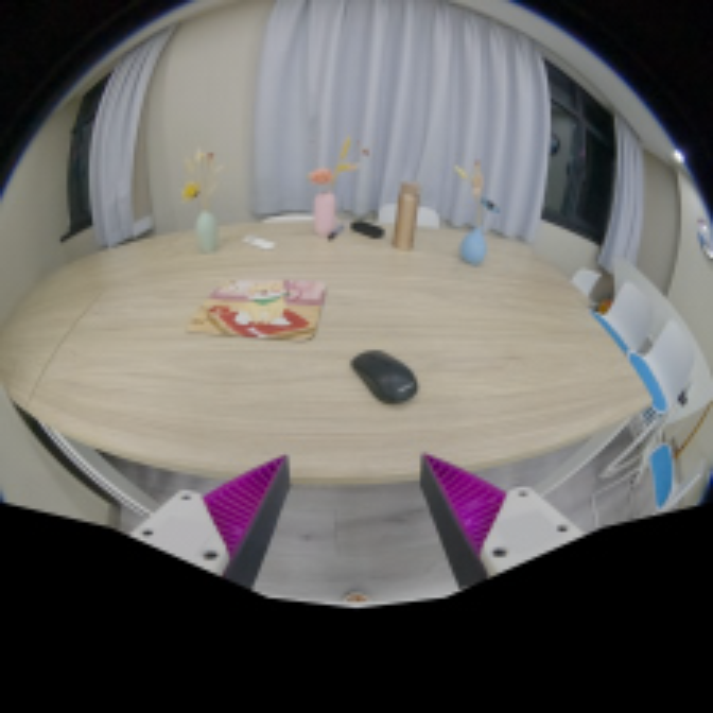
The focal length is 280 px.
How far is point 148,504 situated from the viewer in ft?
1.969

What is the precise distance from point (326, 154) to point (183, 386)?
1.199 metres

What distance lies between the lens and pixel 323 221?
32.31 inches

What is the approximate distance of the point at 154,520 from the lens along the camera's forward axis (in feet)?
0.221

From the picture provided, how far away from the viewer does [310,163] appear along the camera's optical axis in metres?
1.144

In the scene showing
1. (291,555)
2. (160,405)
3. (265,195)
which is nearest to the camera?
(160,405)

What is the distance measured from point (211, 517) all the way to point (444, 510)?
0.313 feet

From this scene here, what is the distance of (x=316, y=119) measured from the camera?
94.9 cm

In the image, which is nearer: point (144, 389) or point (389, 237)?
point (144, 389)

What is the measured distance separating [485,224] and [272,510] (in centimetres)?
180.2

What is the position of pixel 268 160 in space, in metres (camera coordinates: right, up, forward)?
(-0.437, 0.967, 1.078)

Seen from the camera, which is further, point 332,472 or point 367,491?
point 367,491

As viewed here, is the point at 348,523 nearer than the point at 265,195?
Yes

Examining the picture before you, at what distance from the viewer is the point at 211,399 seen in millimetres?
351

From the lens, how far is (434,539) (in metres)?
0.876

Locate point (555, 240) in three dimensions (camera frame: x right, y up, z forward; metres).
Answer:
(1.428, 0.829, 1.485)

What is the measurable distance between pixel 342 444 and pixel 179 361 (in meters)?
0.304

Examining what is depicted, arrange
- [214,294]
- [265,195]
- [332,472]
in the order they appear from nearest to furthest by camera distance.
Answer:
1. [332,472]
2. [214,294]
3. [265,195]

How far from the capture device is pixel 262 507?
0.100 m

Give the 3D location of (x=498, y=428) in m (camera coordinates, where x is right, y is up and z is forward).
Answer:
(0.201, -0.103, 0.352)

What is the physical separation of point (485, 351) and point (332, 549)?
2.832ft

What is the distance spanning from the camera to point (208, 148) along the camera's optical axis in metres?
0.991

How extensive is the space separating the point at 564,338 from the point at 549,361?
0.149m
